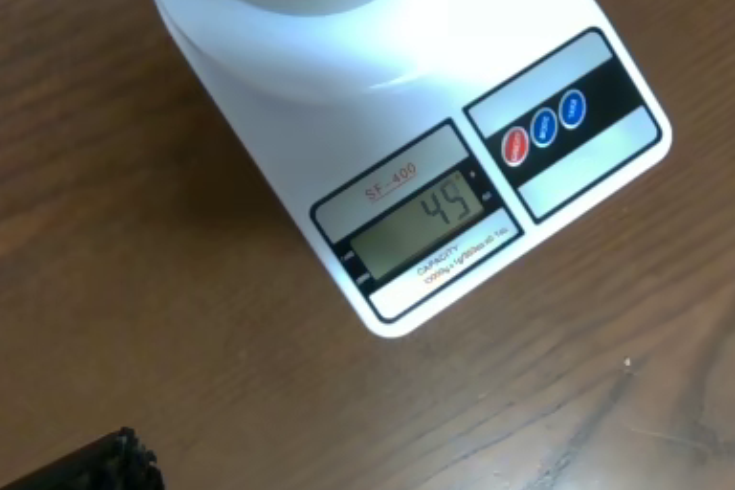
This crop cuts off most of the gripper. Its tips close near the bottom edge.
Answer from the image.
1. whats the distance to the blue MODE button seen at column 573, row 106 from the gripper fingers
19.3 cm
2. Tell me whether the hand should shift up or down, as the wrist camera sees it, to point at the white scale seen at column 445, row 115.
up
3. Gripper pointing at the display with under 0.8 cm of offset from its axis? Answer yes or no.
no
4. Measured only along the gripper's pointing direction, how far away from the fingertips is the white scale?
17.7 cm
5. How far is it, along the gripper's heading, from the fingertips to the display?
16.1 cm
